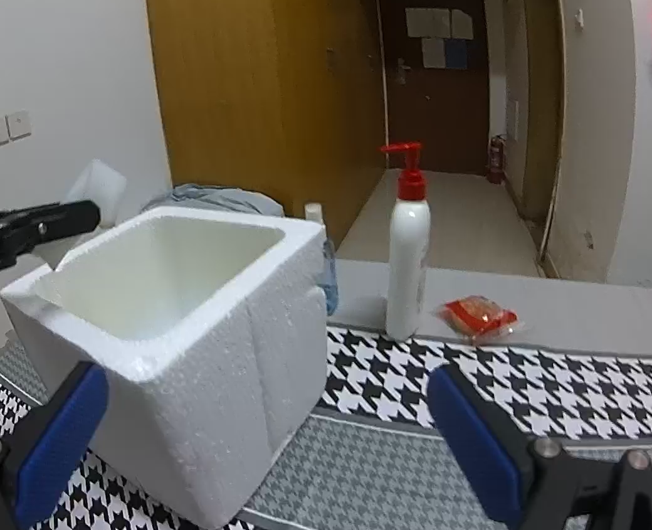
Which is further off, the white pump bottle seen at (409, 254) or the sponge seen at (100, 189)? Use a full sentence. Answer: Between the white pump bottle seen at (409, 254) and the sponge seen at (100, 189), the more distant from the lens is the white pump bottle.
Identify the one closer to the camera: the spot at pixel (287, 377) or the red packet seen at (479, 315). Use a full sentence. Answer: Between the spot at pixel (287, 377) and the red packet seen at (479, 315), the one closer to the camera is the spot at pixel (287, 377).
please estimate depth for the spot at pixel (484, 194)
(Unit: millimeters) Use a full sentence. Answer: In this image, the depth of the spot at pixel (484, 194) is roughly 3098 mm.
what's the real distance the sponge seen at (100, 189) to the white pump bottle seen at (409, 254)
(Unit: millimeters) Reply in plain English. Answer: Straight-line distance, the sponge seen at (100, 189) to the white pump bottle seen at (409, 254): 267 mm.
